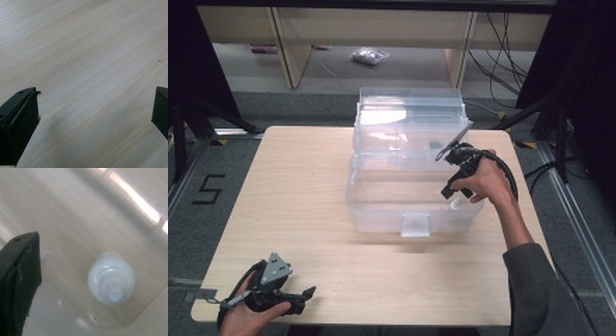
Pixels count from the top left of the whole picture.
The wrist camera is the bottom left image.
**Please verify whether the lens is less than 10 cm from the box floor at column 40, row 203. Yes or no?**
No.

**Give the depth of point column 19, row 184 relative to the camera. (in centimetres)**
20.8 cm.

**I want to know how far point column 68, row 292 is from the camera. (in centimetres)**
21.5 cm.

